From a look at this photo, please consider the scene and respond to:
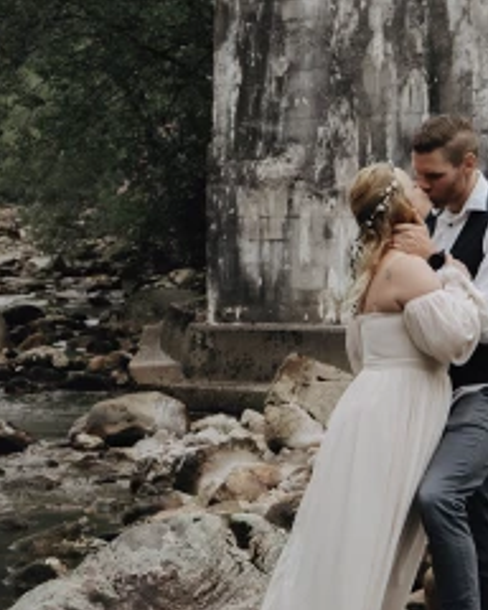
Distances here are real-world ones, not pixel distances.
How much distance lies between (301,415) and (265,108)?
4.52 metres

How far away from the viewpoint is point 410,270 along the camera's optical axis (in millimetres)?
6040

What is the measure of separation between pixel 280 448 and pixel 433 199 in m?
9.39

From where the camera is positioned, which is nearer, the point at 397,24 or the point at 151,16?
the point at 397,24

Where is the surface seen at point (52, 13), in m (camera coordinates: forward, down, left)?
(27.13, -3.98, 2.63)

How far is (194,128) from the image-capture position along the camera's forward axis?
88.2ft

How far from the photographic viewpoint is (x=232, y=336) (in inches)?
764

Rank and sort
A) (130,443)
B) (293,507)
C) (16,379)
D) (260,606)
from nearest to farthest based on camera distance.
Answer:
(260,606), (293,507), (130,443), (16,379)

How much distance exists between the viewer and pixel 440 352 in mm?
5978

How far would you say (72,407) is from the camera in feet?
67.4

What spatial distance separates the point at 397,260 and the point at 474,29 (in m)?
11.4

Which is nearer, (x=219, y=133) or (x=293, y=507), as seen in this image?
(x=293, y=507)

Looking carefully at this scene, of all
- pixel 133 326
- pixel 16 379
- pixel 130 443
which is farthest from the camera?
pixel 133 326

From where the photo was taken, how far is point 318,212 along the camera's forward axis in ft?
62.0

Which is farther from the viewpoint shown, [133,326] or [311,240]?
[133,326]

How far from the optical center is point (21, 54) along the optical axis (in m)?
27.8

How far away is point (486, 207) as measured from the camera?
625cm

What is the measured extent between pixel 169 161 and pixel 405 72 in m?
9.80

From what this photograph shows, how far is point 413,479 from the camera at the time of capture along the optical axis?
6.11 m

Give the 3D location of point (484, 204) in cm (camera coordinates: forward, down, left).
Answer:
(625, -32, -76)

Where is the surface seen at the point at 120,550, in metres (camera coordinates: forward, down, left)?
(7.69, 0.94, 0.47)

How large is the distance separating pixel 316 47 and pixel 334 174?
1.22 metres

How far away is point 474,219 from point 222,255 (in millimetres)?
13652
